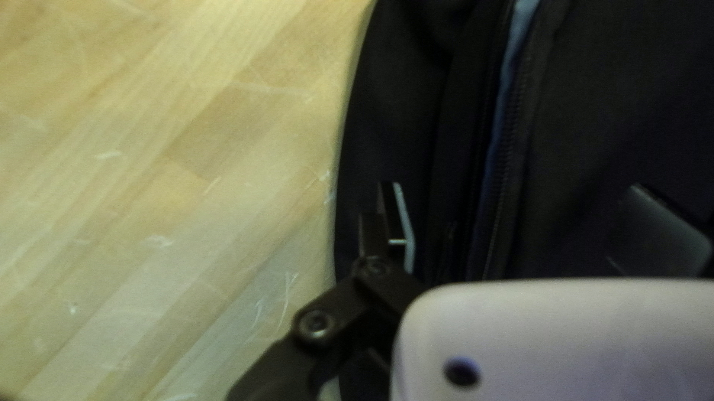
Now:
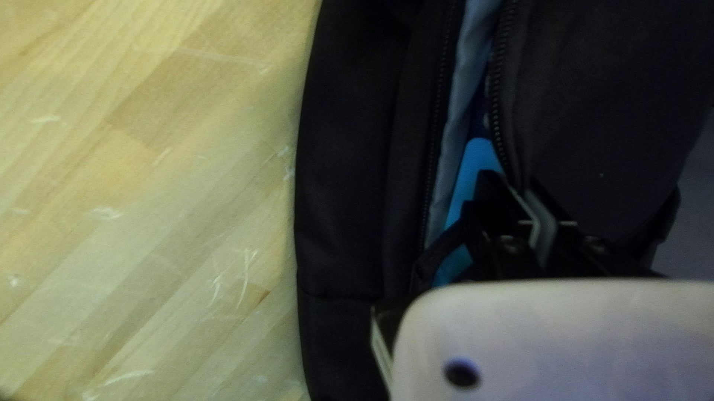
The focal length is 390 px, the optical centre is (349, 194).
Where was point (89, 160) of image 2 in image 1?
[146, 192]
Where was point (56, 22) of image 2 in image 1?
[122, 64]
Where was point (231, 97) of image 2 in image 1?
[277, 126]
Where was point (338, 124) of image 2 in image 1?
[380, 149]
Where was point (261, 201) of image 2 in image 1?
[302, 225]
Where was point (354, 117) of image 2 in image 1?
[396, 143]
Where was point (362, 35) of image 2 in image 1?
[404, 63]
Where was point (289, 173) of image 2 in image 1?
[330, 196]
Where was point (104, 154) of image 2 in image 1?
[160, 185]
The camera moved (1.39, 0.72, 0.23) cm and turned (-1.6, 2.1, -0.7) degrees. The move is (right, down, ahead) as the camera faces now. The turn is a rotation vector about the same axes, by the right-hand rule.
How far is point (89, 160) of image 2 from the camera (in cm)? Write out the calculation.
Match in image 1: (146, 192)
Lens distortion: small
With the camera's turn undone = (146, 192) rotated by (1.6, -2.1, 0.7) degrees = (127, 178)
Disparity in x = 127 - 89 = 38 px
Pixels from centre = 127 - 349 = -222 px
Depth = (focal length * move right - pixels from centre * move ahead) / disparity = (390 * 1.39 - (-222) * 0.23) / 38 = (542.1 - (-51.06)) / 38 = 593.16 / 38 = 15.6 cm
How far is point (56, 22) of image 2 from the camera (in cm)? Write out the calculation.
Match in image 1: (122, 64)
Lens distortion: small
With the camera's turn undone = (122, 64) rotated by (1.6, -2.1, 0.7) degrees = (102, 46)
Disparity in x = 102 - 56 = 46 px
Pixels from centre = 102 - 349 = -247 px
Depth = (focal length * move right - pixels from centre * move ahead) / disparity = (390 * 1.39 - (-247) * 0.23) / 46 = (542.1 - (-56.81)) / 46 = 598.91 / 46 = 13.0 cm
